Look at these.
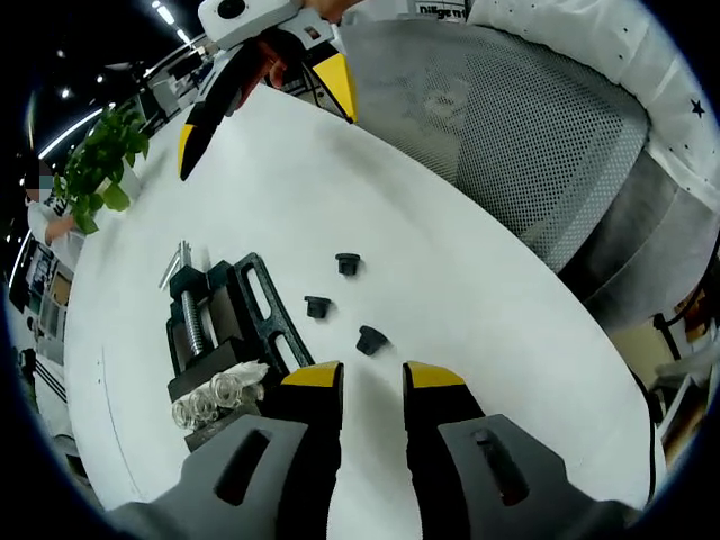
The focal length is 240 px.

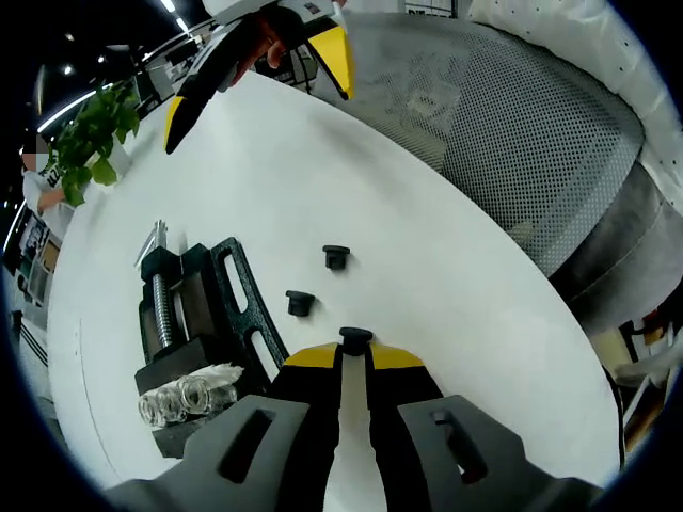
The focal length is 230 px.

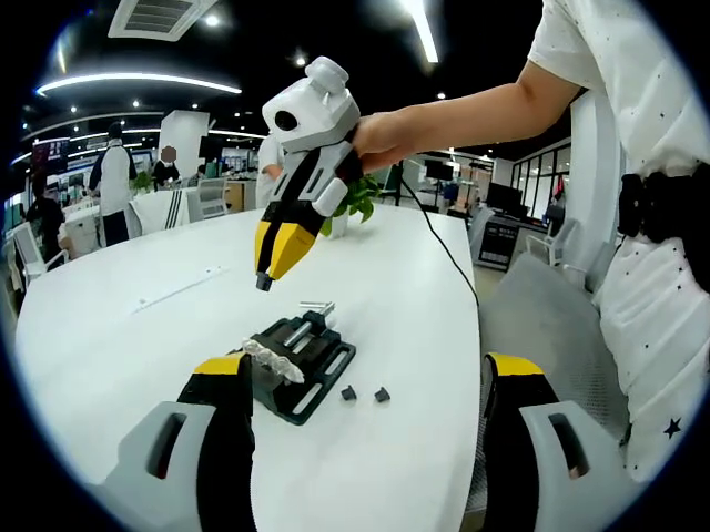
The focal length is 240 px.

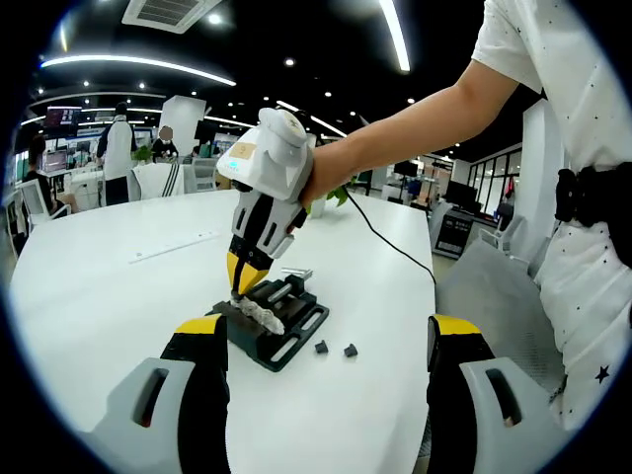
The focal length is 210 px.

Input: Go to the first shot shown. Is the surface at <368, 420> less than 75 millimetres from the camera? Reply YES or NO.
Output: NO
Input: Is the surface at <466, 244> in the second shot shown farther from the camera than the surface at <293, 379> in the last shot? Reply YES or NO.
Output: NO
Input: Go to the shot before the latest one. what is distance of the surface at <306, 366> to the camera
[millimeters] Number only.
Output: 246
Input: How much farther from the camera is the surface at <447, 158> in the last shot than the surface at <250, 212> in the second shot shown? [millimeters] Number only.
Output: 5725
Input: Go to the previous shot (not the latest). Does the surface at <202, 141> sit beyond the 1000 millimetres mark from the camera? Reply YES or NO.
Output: YES
